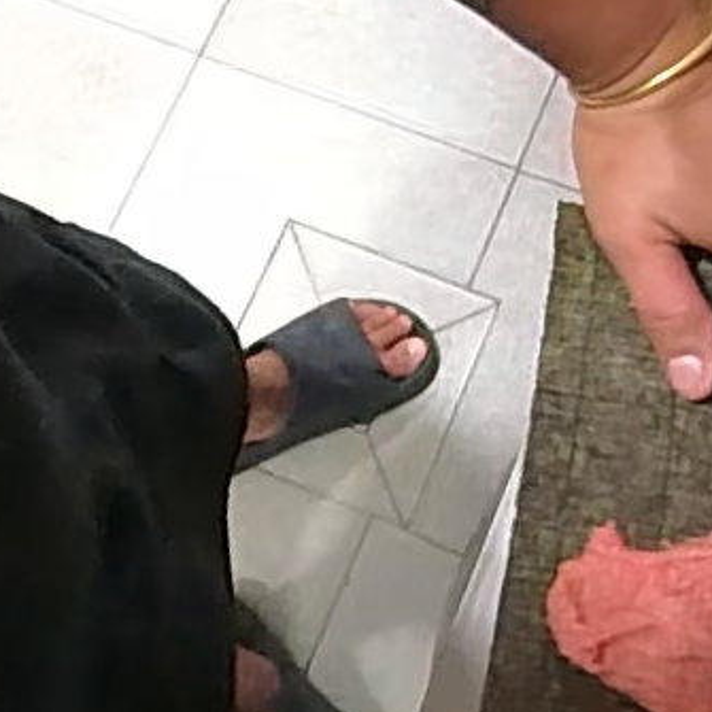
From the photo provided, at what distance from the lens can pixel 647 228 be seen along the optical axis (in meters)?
0.418

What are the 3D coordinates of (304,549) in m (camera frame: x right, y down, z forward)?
(-0.048, 0.186, 1.262)

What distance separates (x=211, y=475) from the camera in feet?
2.403

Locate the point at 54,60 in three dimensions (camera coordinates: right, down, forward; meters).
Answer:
(-0.348, -0.341, 1.413)

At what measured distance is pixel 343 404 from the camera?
126.4 cm

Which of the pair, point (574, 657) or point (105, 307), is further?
point (105, 307)

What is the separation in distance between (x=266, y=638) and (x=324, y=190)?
46.1 cm

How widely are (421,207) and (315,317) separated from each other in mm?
173

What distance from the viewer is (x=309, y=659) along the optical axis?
4.028 feet

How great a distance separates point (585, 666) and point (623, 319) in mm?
118

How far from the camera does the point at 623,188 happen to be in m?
0.421

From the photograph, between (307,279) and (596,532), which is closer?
(596,532)

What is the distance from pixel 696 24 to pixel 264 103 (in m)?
1.000

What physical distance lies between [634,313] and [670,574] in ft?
0.296

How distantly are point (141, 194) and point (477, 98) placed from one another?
38.7 cm

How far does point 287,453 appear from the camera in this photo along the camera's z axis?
1.281 m

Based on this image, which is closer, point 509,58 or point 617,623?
point 617,623

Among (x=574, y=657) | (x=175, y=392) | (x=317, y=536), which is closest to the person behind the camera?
(x=574, y=657)

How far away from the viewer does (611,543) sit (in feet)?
1.377

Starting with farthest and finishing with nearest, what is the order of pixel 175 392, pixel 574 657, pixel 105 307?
pixel 175 392 → pixel 105 307 → pixel 574 657

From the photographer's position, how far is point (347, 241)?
1.320 m

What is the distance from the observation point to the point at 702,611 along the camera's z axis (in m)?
0.407

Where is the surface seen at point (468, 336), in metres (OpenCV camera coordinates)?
(0.116, -0.021, 1.271)
